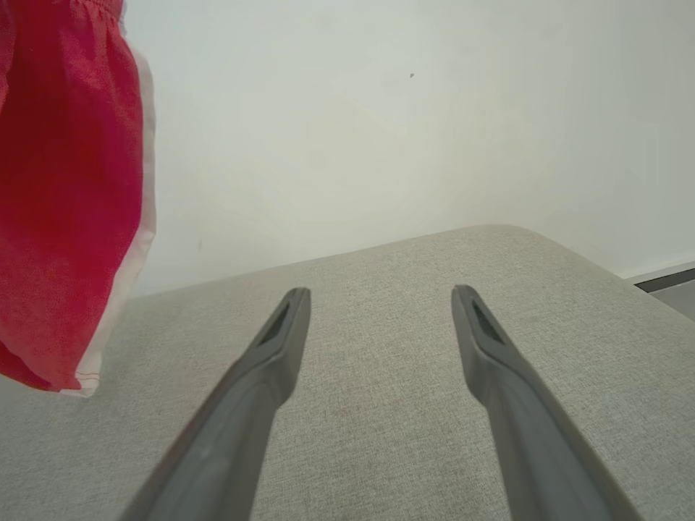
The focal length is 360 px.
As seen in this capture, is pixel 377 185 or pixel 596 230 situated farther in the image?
pixel 596 230

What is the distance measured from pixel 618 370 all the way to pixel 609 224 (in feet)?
1.950

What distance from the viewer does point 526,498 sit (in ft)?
0.179

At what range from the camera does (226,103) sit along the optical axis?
1.778 feet

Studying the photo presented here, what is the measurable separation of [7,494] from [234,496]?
0.853 ft

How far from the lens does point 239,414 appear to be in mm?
72

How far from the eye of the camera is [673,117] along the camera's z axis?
0.599m

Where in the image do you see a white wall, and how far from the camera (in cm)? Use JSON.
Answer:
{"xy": [436, 108], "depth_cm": 56.7}

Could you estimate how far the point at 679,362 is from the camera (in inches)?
8.27

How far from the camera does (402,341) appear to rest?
278 mm

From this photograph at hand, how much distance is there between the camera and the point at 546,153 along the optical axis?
0.606 meters

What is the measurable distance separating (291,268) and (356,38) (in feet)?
1.136

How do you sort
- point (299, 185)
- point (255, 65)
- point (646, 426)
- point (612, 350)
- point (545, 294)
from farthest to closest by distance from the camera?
point (299, 185), point (255, 65), point (545, 294), point (612, 350), point (646, 426)

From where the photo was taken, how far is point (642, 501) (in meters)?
0.143

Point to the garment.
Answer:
[39, 202]

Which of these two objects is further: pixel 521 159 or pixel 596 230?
pixel 596 230

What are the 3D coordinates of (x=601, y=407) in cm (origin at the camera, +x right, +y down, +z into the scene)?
(15.7, 9.1, 19.2)

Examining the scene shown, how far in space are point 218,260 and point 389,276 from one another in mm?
352

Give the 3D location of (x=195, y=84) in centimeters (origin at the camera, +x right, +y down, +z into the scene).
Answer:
(-20.6, -24.2, 53.1)
